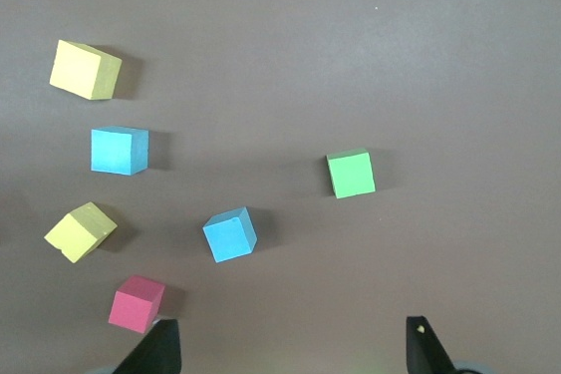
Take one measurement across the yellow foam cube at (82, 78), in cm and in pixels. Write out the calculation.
Physical size: about 7.0 cm
Edge pixels: (78, 95), (91, 47)
Apparent size = sqrt((91 - 78)^2 + (95 - 47)^2) = 50 px
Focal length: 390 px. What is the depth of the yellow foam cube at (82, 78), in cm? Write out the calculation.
Distance from the camera = focal length * physical size / apparent size = 390 * 7.0 / 50 = 54.6 cm
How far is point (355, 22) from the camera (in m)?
0.567
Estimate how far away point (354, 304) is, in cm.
67.2
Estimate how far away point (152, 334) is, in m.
0.134
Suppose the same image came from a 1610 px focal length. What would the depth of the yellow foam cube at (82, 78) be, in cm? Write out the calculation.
Distance from the camera = focal length * physical size / apparent size = 1610 * 7.0 / 50 = 225.4 cm
